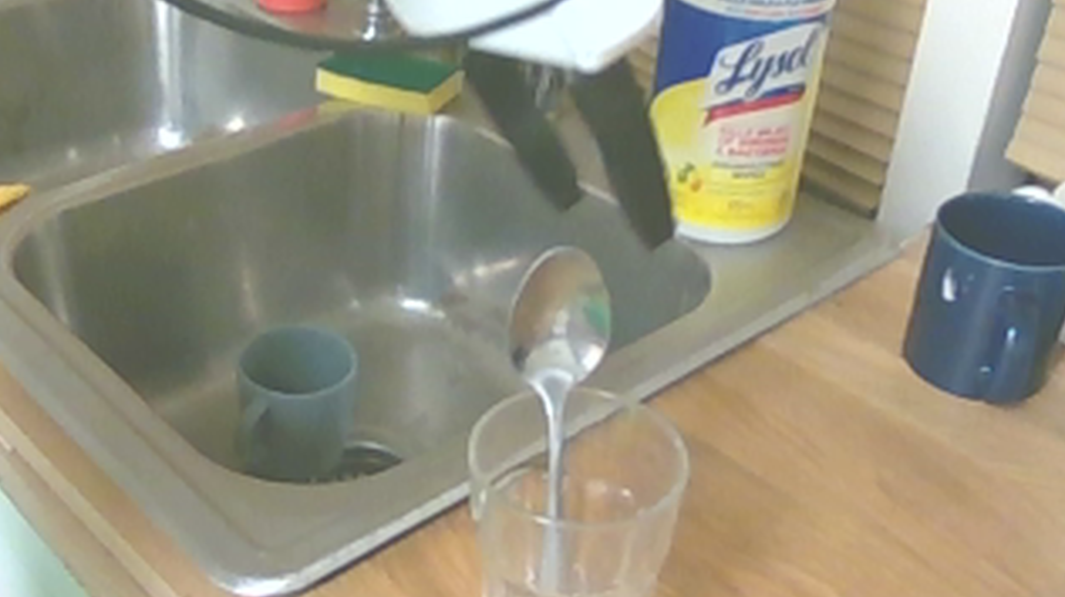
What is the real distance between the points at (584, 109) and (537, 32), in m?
0.04
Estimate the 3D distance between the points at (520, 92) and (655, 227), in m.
0.10
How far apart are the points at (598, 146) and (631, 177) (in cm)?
1.8
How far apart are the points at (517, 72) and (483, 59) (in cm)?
1.8
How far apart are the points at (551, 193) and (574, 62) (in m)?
0.13
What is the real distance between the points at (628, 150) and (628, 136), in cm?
0.6
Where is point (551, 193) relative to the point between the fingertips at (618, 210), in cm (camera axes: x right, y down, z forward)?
-2.6, -1.2, 3.2
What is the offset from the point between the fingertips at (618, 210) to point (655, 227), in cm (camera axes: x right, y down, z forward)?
0.7, 1.2, -4.6
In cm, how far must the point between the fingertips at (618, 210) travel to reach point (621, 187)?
5.9
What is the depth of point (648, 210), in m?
0.54
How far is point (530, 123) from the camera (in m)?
0.61
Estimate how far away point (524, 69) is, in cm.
60.1
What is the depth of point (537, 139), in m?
0.61
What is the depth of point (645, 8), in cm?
46.3
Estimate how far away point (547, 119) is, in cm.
61.2
